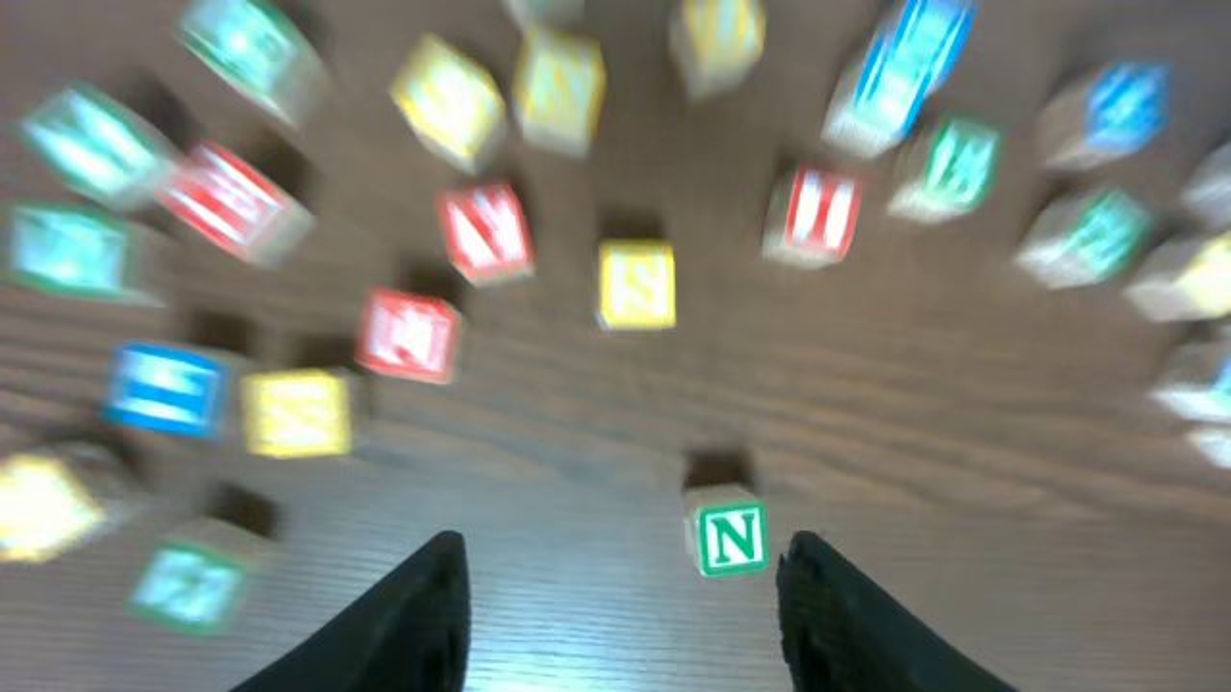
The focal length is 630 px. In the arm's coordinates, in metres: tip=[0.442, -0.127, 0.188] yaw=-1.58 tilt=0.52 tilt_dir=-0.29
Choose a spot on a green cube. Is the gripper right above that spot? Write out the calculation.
Green cube: at (97, 143)
Going straight down, the gripper lands at: (551, 436)
Error right in the image ≈ -0.172 m
Error up in the image ≈ 0.113 m
Image right, in the arm's axes = (cos(yaw), sin(yaw)) = (cos(-1.58), sin(-1.58)) = (-0.009, -1.000)
Image up, in the arm's axes = (-sin(yaw), cos(yaw)) = (1.000, -0.009)
Move = error right × image right + error up × image up = -0.172 × (-0.009, -1.000) + 0.113 × (1.000, -0.009) = (0.115, 0.171) m
New position = tip + move = (0.442, -0.127) + (0.115, 0.171) = (0.557, 0.044) m
Distance to move = √(0.115² + 0.171²) = 0.206 m
Lined up (within 0.02 m)? 0.206 ≥ 0.02, so no
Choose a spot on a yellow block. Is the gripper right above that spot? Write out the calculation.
Yellow block: at (639, 260)
Going straight down, the gripper lands at: (551, 436)
Error right in the image ≈ 0.033 m
Error up in the image ≈ 0.075 m
Image right, in the arm's axes = (cos(yaw), sin(yaw)) = (cos(-1.58), sin(-1.58)) = (-0.009, -1.000)
Image up, in the arm's axes = (-sin(yaw), cos(yaw)) = (1.000, -0.009)
Move = error right × image right + error up × image up = 0.033 × (-0.009, -1.000) + 0.075 × (1.000, -0.009) = (0.075, -0.034) m
New position = tip + move = (0.442, -0.127) + (0.075, -0.034) = (0.517, -0.161) m
Distance to move = √(0.075² + (-0.034)²) = 0.082 m
Lined up (within 0.02 m)? 0.082 ≥ 0.02, so no
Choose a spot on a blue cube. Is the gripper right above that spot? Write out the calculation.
Blue cube: at (168, 385)
Going straight down, the gripper lands at: (551, 436)
Error right in the image ≈ -0.146 m
Error up in the image ≈ 0.023 m
Image right, in the arm's axes = (cos(yaw), sin(yaw)) = (cos(-1.58), sin(-1.58)) = (-0.009, -1.000)
Image up, in the arm's axes = (-sin(yaw), cos(yaw)) = (1.000, -0.009)
Move = error right × image right + error up × image up = -0.146 × (-0.009, -1.000) + 0.023 × (1.000, -0.009) = (0.024, 0.146) m
New position = tip + move = (0.442, -0.127) + (0.024, 0.146) = (0.466, 0.019) m
Distance to move = √(0.024² + 0.146²) = 0.148 m
Lined up (within 0.02 m)? 0.148 ≥ 0.02, so no
